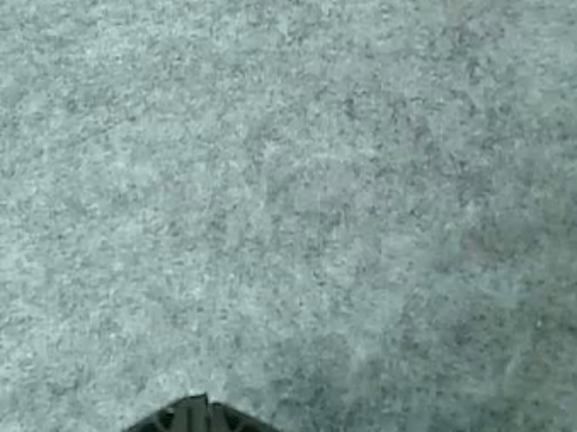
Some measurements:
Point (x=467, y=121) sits 7.8 in from the camera.
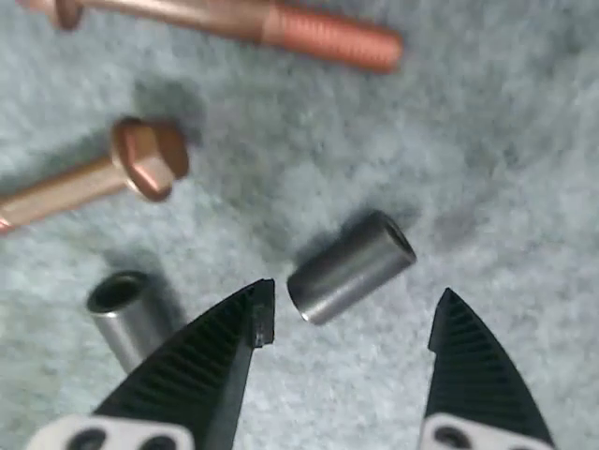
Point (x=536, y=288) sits 5.7 in from the camera.
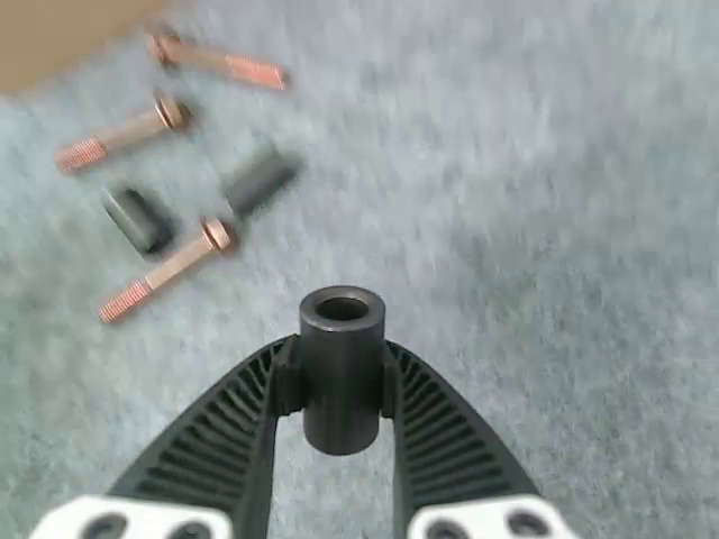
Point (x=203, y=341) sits 9.4 in from the camera.
